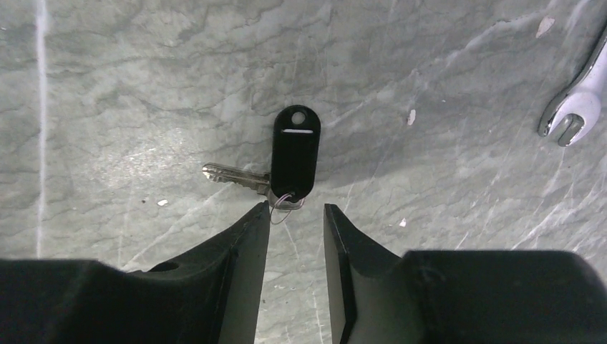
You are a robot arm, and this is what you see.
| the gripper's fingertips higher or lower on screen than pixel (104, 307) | higher |
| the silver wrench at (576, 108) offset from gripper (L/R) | right by 150 mm |
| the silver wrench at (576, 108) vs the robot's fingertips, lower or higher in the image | higher |
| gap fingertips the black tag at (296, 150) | 28 mm |
